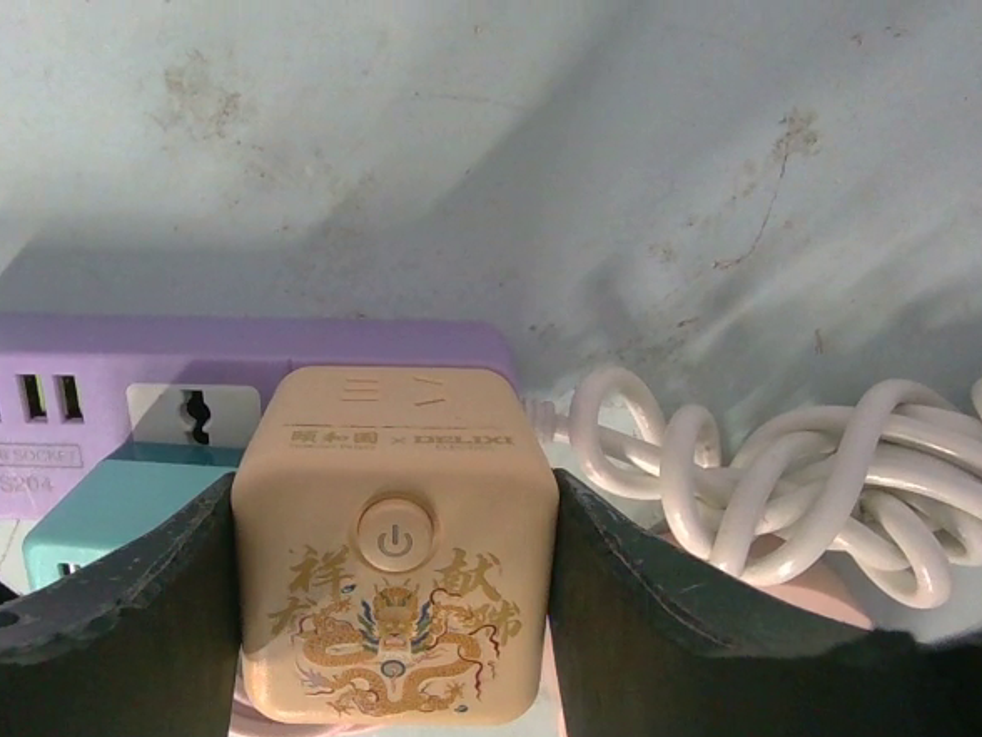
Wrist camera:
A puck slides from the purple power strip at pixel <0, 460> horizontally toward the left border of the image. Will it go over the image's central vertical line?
no
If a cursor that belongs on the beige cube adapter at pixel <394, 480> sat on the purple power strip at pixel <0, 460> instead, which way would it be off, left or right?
left
